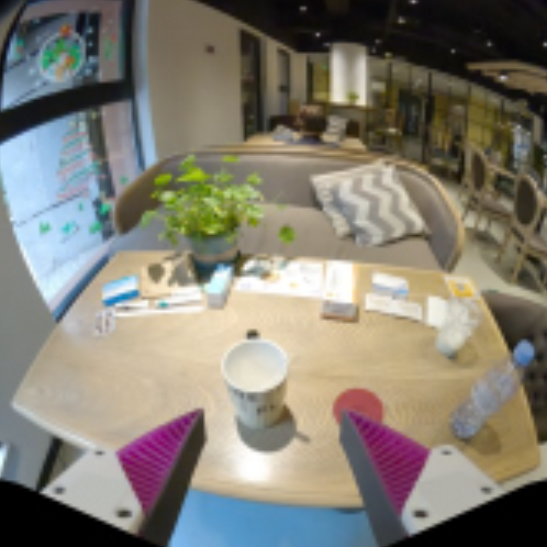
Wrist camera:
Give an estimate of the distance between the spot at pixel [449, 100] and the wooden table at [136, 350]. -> The segment joining the spot at pixel [449, 100] and the wooden table at [136, 350] has a length of 6.645m.
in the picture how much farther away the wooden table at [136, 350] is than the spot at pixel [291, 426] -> The camera's distance to the wooden table at [136, 350] is greater than its distance to the spot at pixel [291, 426] by 0.127m.
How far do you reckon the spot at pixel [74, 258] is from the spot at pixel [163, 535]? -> The actual distance between the spot at pixel [74, 258] and the spot at pixel [163, 535] is close to 1.631m.
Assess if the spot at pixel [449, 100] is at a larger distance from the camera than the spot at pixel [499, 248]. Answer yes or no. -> yes
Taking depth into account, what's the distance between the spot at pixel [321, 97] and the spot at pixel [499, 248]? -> The vector from the spot at pixel [321, 97] to the spot at pixel [499, 248] has a length of 4.291m.
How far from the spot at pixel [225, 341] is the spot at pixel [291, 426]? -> The distance separating the spot at pixel [291, 426] and the spot at pixel [225, 341] is roughly 0.230m.
